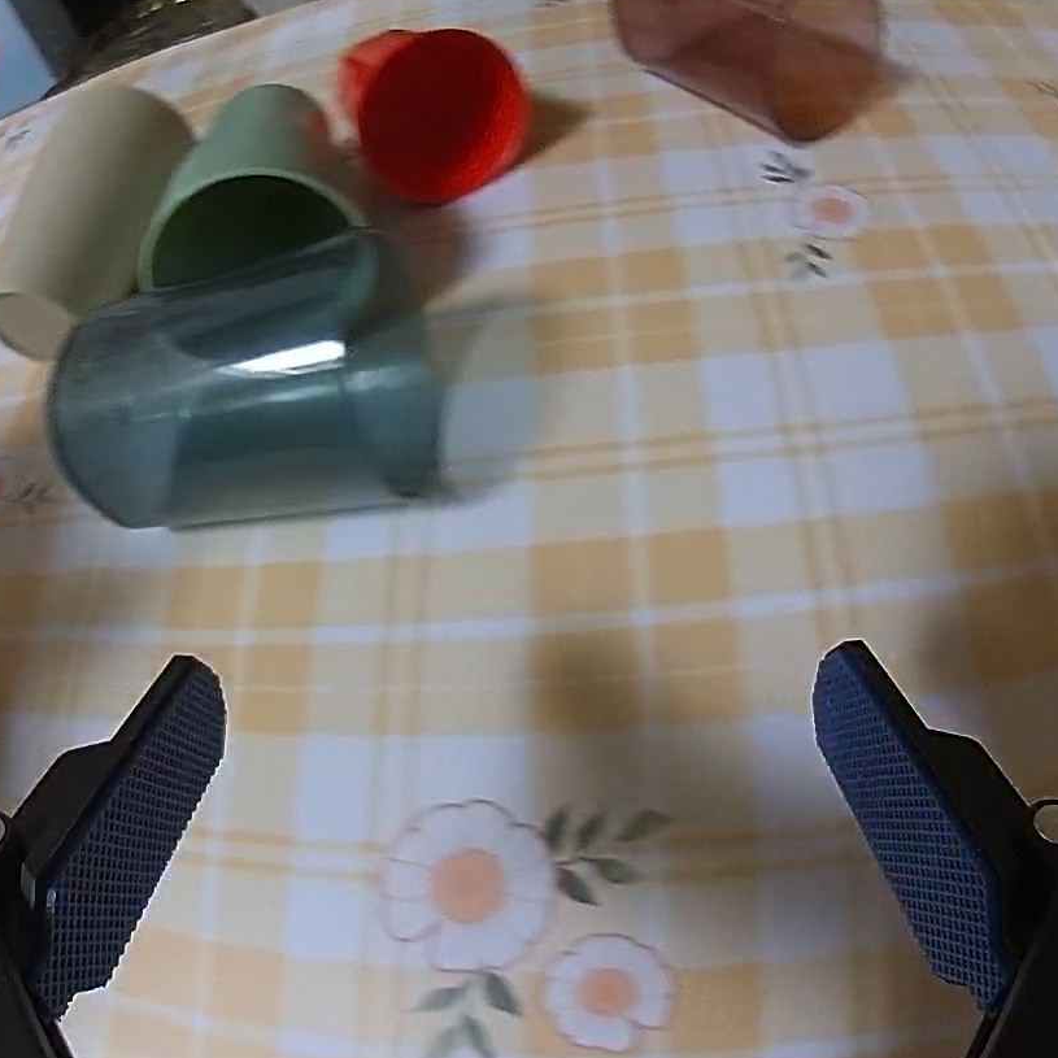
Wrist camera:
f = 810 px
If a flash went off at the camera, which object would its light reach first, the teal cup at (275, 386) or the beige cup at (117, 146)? The teal cup.
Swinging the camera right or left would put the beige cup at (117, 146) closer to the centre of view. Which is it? Left.
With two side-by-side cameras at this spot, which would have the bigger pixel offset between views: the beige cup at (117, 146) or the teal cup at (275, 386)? The teal cup.
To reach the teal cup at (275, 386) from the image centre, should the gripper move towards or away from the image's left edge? Towards.
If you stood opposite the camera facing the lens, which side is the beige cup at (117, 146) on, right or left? Right.
